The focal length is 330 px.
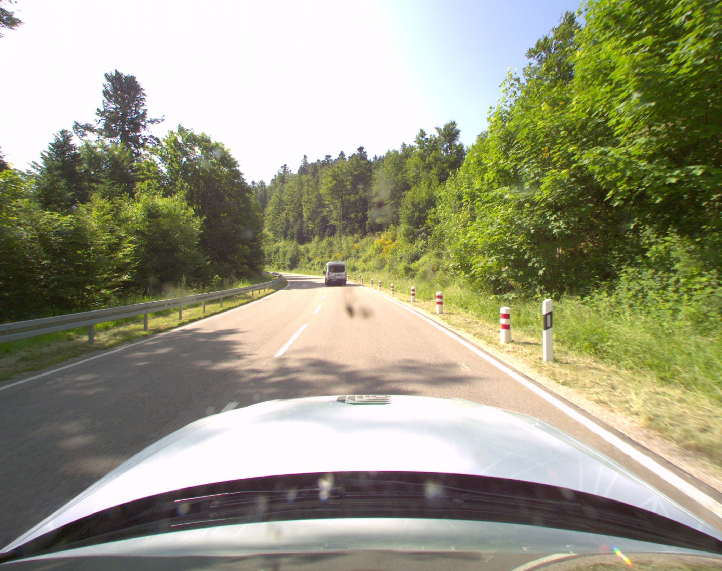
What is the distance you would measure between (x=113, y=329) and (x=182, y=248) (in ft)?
40.8

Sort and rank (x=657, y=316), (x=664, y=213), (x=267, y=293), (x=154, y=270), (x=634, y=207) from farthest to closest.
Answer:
(x=267, y=293), (x=154, y=270), (x=634, y=207), (x=664, y=213), (x=657, y=316)

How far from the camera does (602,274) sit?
27.9 ft

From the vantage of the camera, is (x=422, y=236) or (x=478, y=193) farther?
(x=422, y=236)

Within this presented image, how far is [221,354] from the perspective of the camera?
6326mm

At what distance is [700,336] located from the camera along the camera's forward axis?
4715 mm

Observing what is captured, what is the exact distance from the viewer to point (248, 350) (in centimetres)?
669

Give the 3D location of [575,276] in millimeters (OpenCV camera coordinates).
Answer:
(5808, -259, 9019)

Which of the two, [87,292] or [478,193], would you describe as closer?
[478,193]

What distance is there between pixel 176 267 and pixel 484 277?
18281mm

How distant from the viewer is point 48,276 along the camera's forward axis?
12325 millimetres

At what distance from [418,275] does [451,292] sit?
13.2 metres

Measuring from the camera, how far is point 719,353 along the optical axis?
14.6 ft

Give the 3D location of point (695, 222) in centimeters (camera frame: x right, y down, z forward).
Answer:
(699, -131, 692)

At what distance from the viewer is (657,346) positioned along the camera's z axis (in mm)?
5238

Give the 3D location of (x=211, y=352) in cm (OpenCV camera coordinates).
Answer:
(-291, 128, 650)

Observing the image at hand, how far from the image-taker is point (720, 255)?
5.96m

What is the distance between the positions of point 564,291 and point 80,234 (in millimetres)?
17166

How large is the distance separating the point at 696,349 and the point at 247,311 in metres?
13.0

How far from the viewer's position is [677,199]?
7412 millimetres

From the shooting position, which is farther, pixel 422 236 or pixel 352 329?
pixel 422 236

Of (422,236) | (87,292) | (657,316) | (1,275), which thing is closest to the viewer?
(657,316)

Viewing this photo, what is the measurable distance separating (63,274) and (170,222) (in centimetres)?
1057
